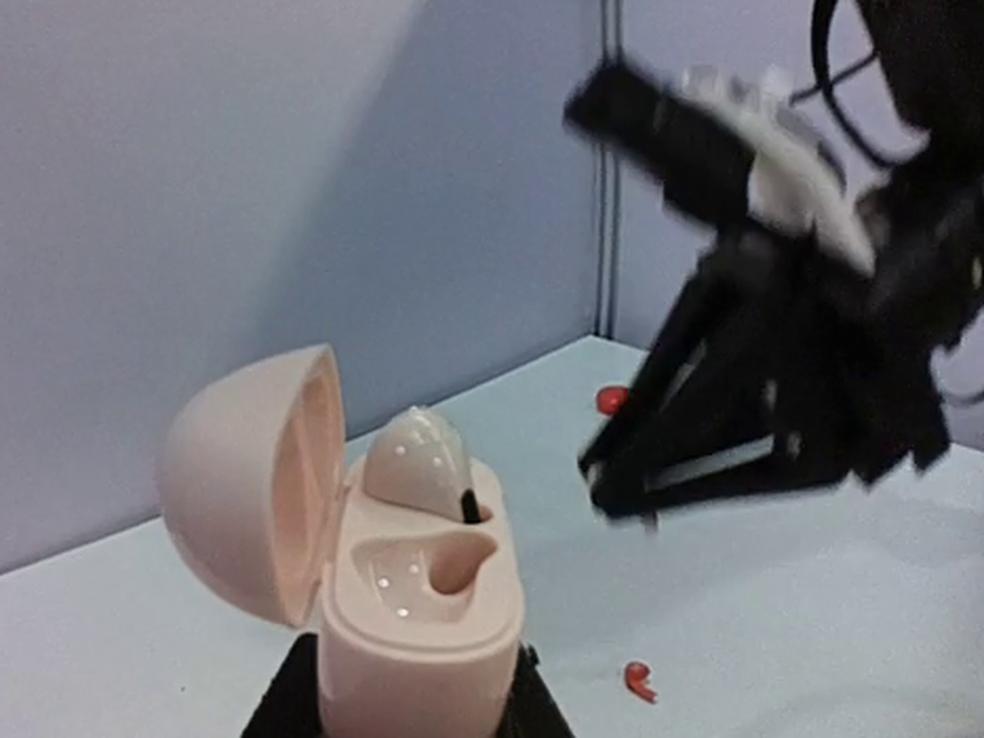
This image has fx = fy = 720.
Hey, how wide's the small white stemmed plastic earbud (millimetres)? I'd say 12 millimeters.
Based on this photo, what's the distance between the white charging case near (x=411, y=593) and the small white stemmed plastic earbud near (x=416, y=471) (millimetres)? They're about 16 millimeters apart.
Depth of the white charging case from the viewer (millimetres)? Close to 68 millimeters.
